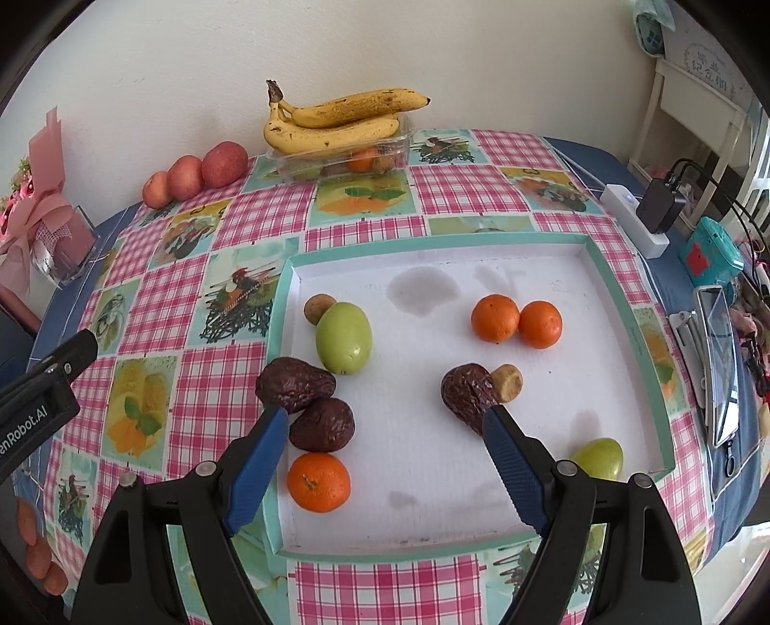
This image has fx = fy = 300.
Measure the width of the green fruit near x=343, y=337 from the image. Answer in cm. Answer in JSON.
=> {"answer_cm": 3.8}
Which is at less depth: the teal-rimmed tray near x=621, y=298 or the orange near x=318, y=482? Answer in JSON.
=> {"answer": "orange"}
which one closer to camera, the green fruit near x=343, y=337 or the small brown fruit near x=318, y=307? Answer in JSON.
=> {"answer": "green fruit"}
